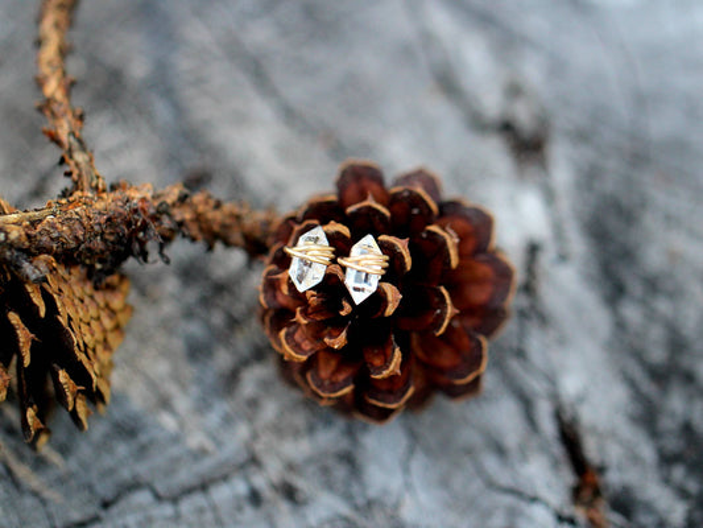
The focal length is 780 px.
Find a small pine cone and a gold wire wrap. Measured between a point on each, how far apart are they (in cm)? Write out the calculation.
Small pine cone: at (402, 305), depth ≈ 11.9 cm
Gold wire wrap: at (313, 252), depth ≈ 11.4 cm
Gap across the image ≈ 1.6 cm
Depth gap = 11.9 − 11.4 = 0.5 cm
Distance = √(gap across the image² + depth gap²) = √(1.6² + 0.5²) = 1.7 cm
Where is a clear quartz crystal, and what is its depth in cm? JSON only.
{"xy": [359, 277], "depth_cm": 11.1}
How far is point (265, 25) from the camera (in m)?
0.154
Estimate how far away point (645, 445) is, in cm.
13.3
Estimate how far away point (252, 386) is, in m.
0.131
